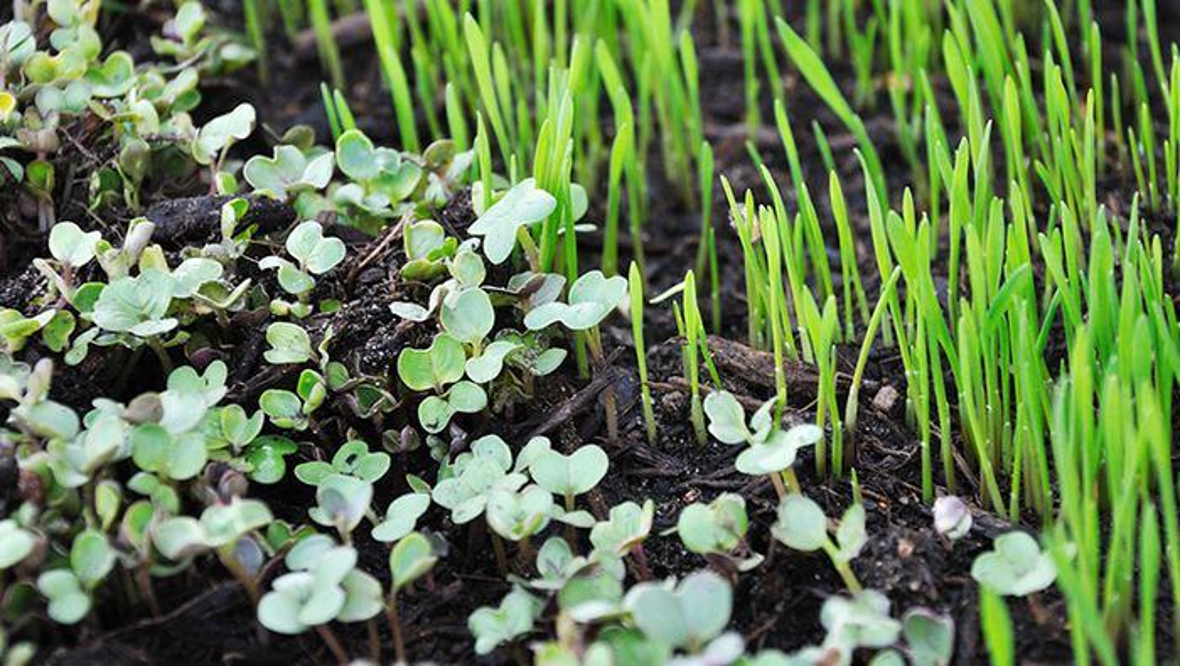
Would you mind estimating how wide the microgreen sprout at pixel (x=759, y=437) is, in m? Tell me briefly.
About 0.018 metres, judging by the image.
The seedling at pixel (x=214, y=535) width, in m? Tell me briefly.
Somewhere near 0.019 metres.
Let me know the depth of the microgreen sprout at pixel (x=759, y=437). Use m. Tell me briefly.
Maybe 0.346 metres.
